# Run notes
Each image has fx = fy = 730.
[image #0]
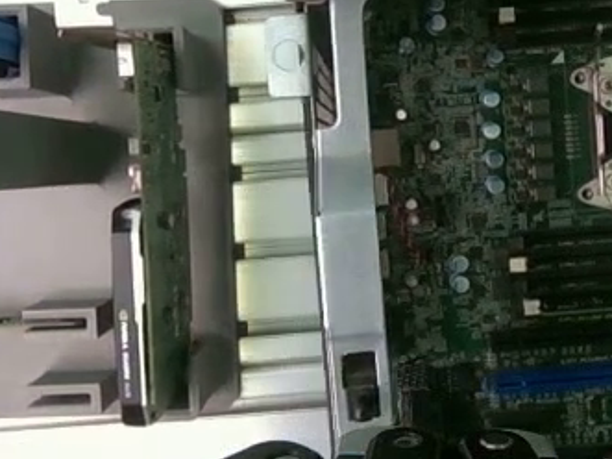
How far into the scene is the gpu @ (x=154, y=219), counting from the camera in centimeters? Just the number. 30.8
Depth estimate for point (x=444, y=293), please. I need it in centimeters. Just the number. 35.3
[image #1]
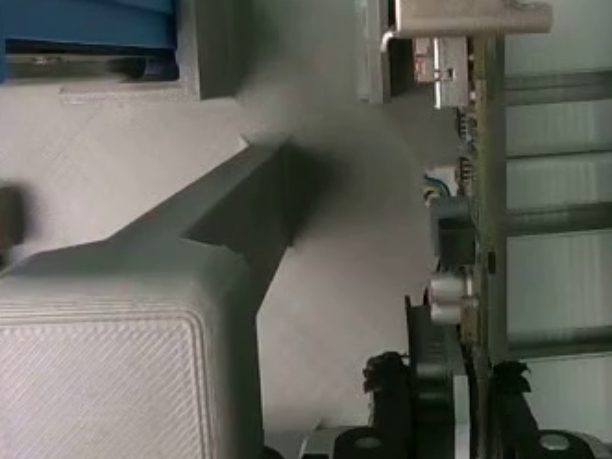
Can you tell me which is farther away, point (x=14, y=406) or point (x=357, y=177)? point (x=357, y=177)
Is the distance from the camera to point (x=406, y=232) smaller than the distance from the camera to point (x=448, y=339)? no
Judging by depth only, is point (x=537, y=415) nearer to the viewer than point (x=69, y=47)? no
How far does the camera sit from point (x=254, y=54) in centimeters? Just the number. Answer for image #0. 37.0
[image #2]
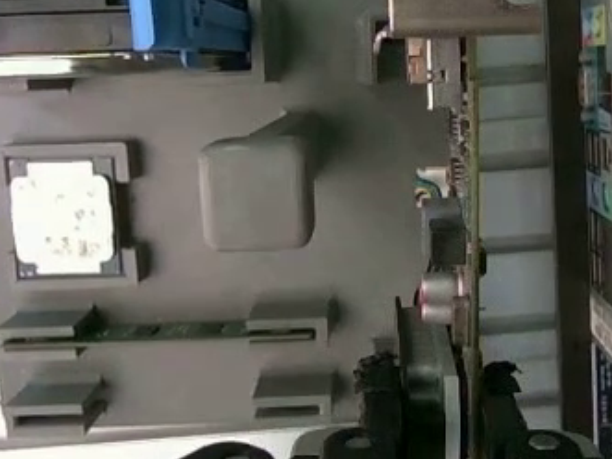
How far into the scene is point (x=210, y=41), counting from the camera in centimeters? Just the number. 22.5
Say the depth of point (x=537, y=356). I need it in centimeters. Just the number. 34.8
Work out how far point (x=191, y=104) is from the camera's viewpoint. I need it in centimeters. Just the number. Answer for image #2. 33.2
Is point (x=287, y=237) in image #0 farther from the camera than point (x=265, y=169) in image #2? yes
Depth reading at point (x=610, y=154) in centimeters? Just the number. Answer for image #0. 33.3
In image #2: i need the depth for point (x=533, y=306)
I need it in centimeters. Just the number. 34.3
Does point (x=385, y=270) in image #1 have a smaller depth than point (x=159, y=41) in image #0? yes
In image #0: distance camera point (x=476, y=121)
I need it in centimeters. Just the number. 34.2
